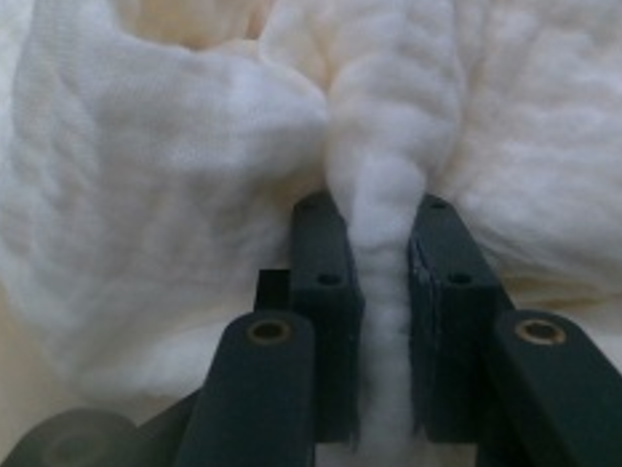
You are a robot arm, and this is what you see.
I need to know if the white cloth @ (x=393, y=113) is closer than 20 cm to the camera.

Yes

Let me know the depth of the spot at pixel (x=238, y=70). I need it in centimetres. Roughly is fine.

9 cm

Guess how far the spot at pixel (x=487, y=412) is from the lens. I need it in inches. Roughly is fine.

3 in

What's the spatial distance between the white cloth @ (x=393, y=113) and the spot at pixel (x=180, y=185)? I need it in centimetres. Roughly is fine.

4 cm

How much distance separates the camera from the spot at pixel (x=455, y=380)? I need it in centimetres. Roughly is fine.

7 cm

